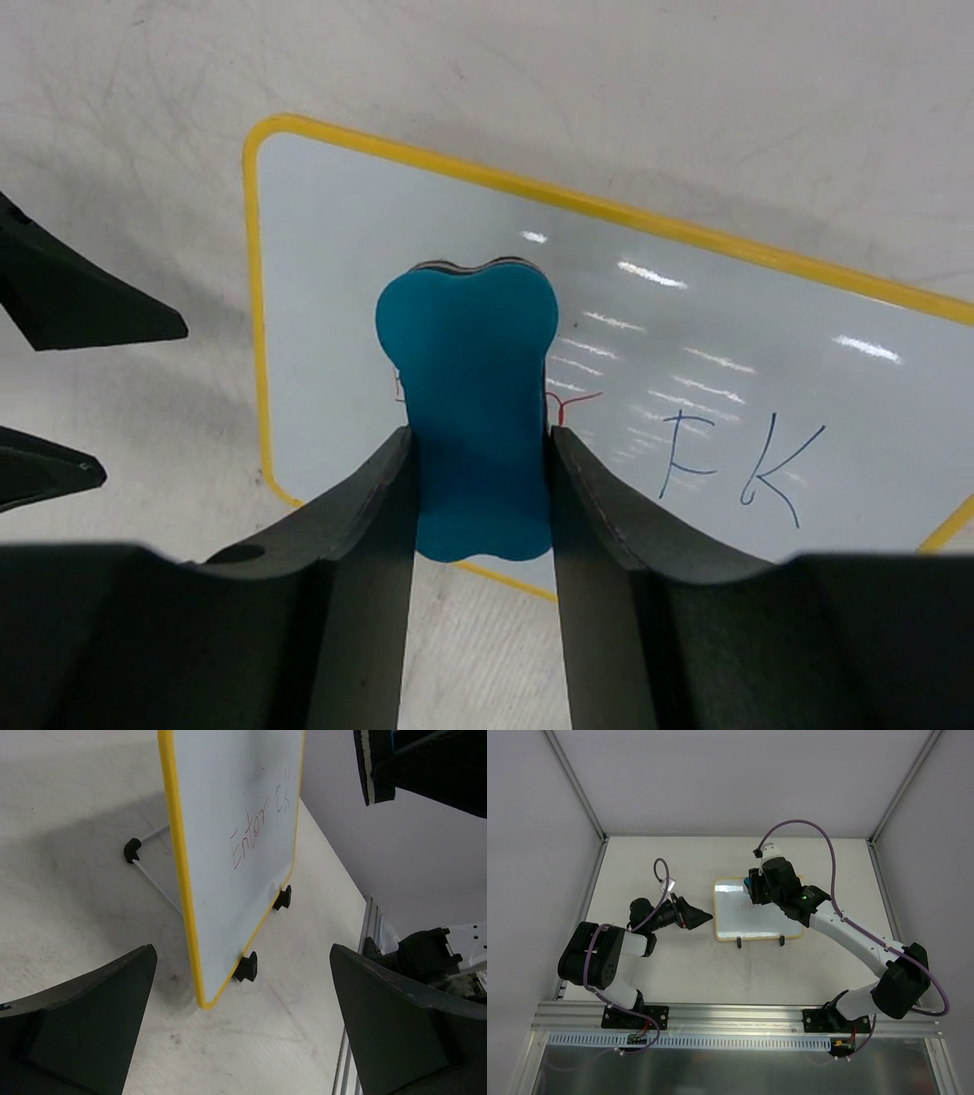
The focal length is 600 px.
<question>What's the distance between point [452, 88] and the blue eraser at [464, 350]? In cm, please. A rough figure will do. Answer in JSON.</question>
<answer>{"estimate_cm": 30}</answer>
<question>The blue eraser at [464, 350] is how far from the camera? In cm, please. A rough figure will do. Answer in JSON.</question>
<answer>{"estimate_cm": 13}</answer>
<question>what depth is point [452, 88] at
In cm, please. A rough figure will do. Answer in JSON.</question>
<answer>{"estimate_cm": 37}</answer>
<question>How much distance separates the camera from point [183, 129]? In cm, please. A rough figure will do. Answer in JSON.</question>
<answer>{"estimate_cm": 39}</answer>
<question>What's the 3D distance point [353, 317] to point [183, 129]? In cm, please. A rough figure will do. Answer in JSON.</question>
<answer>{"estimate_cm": 24}</answer>
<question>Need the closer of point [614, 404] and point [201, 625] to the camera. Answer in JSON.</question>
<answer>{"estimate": "point [201, 625]"}</answer>
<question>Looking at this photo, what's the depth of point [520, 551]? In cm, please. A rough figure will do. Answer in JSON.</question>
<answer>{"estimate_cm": 15}</answer>
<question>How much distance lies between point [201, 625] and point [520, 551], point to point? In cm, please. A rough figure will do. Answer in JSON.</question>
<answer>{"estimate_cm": 12}</answer>
